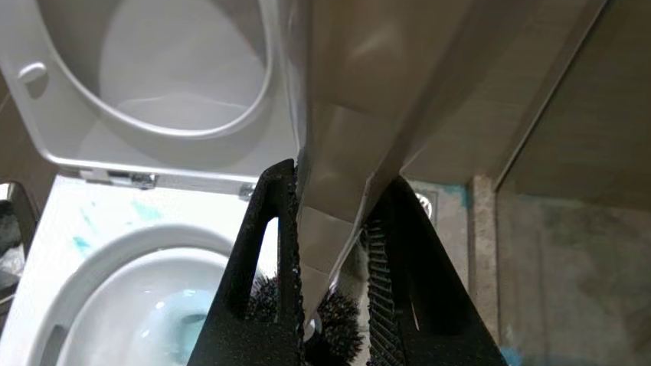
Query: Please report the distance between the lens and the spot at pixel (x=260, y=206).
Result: 11 centimetres
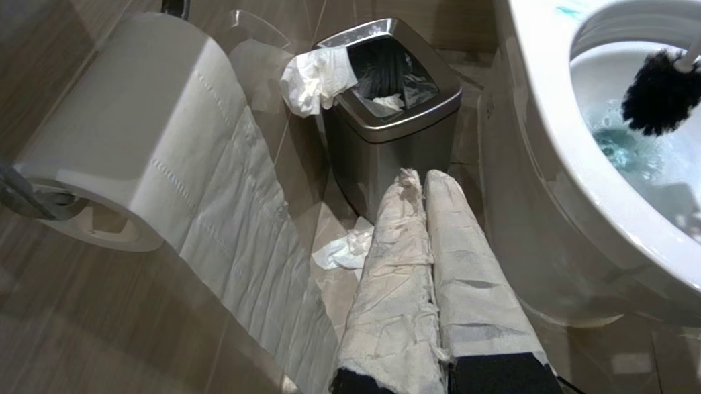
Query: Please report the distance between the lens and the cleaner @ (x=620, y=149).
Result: 65 centimetres
